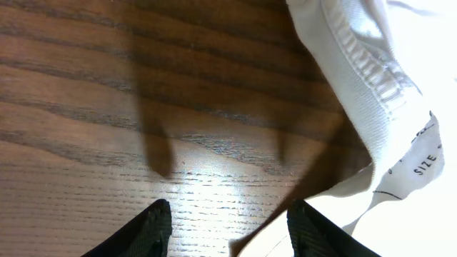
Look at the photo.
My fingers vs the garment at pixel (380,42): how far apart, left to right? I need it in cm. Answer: right 6.0
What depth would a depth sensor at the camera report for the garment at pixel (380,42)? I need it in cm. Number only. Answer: 9.0
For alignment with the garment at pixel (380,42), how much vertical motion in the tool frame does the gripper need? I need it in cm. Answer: up 6.3
